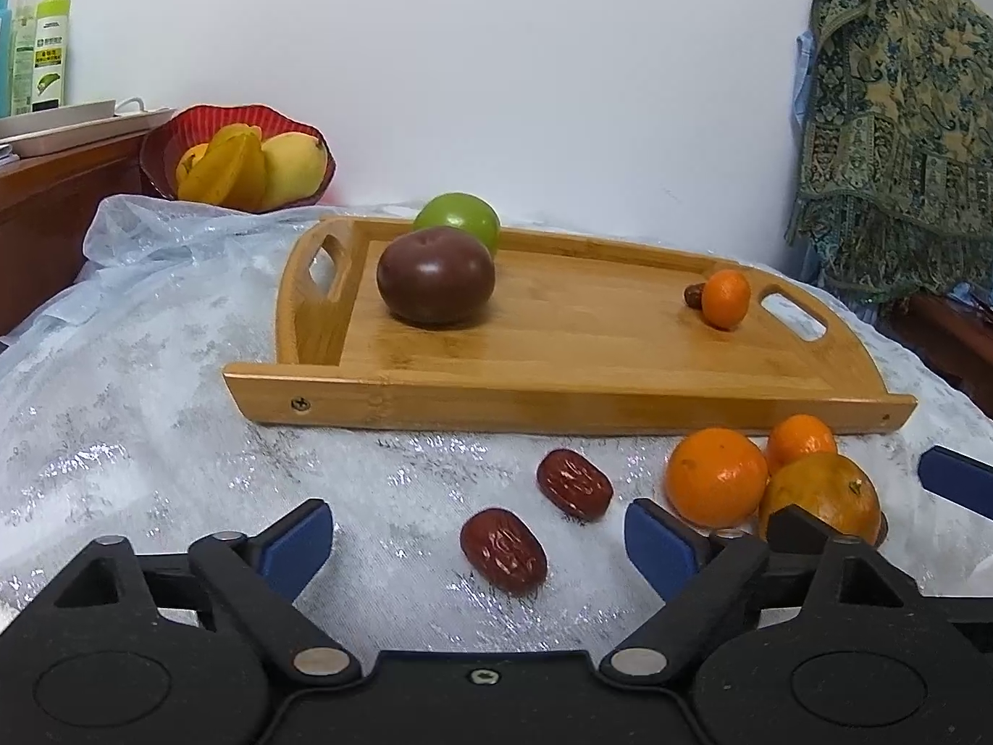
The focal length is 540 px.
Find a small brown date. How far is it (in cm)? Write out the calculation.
Pixel: (500, 546)
Endpoints: (471, 517), (539, 585)
Span in the image = √((539 - 471)² + (585 - 517)²) = 96 px
True span ≈ 3.1 cm
Depth = focal length × true span / span in the image = 540 × 3.1 / 96 = 17.4 cm
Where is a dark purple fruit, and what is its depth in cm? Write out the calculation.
Pixel: (435, 275)
Endpoints: (378, 288), (493, 265)
Span in the image = √((493 - 378)² + (288 - 265)²) = 117 px
True span ≈ 6.4 cm
Depth = focal length × true span / span in the image = 540 × 6.4 / 117 = 29.5 cm
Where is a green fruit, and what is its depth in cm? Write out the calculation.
Pixel: (459, 209)
Endpoints: (425, 206), (499, 231)
Span in the image = √((499 - 425)² + (231 - 206)²) = 78 px
True span ≈ 5.1 cm
Depth = focal length × true span / span in the image = 540 × 5.1 / 78 = 35.3 cm
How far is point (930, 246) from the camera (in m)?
0.671
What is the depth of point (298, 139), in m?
0.481
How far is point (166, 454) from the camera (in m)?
0.191
